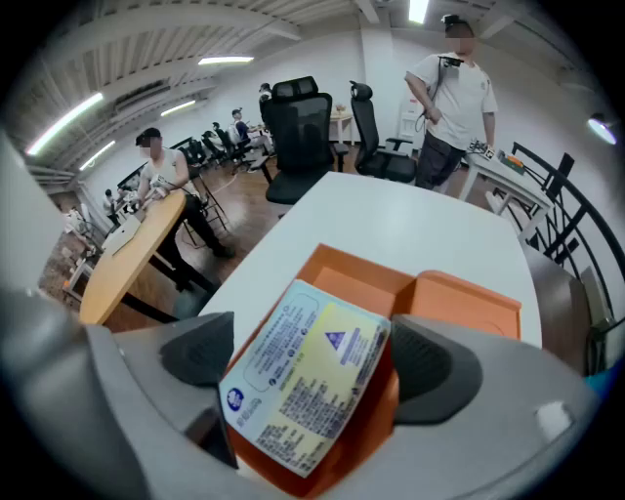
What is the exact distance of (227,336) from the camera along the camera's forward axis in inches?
2.54

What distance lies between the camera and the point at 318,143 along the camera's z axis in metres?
1.017

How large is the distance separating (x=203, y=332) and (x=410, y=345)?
9.4 cm

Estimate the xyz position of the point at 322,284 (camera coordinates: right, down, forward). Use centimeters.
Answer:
(1.6, 5.8, 21.8)

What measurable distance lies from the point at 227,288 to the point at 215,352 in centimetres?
20.4

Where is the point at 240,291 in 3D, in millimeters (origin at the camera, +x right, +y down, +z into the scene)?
(-118, 75, 225)

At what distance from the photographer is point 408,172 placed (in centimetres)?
100.2

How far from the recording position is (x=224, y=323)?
63 millimetres

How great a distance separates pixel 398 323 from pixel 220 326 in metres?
0.092

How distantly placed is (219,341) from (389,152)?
1.352 m

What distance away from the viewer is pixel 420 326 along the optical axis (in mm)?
54

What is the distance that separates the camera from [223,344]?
2.37 inches

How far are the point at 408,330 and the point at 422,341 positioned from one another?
11 mm

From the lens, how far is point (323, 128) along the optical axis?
3.106 feet

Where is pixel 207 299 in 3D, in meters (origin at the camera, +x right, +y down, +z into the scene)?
(-0.936, 0.474, 1.116)

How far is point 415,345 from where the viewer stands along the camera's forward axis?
0.052 meters

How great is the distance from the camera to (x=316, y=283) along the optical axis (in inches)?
8.66
